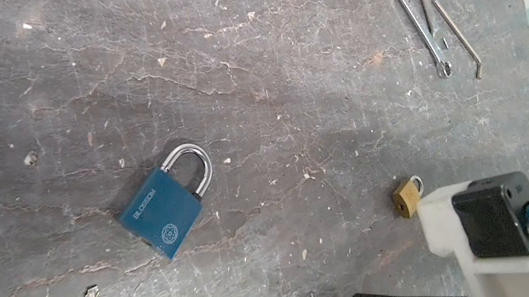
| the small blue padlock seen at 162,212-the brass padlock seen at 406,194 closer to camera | small blue padlock |
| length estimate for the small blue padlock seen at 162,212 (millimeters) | 62 |
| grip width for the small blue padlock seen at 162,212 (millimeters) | 36 |
